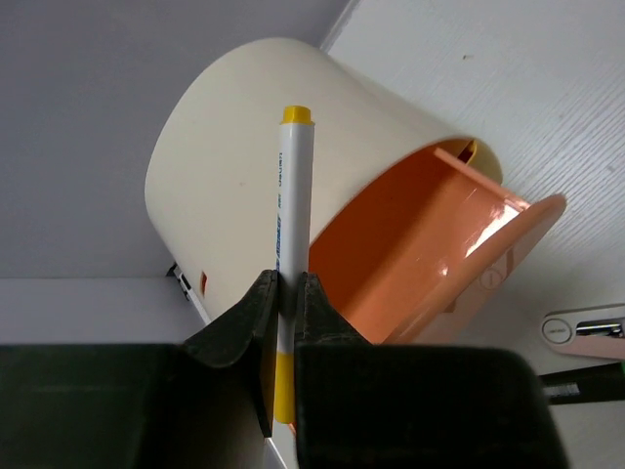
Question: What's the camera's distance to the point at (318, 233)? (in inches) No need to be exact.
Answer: 7

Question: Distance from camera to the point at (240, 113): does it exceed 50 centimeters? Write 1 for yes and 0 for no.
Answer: 0

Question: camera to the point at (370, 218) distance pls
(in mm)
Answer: 242

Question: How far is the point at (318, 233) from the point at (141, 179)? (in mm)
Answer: 429

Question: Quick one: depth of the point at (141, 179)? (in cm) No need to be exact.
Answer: 54

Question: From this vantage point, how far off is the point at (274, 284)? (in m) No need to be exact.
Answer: 0.13

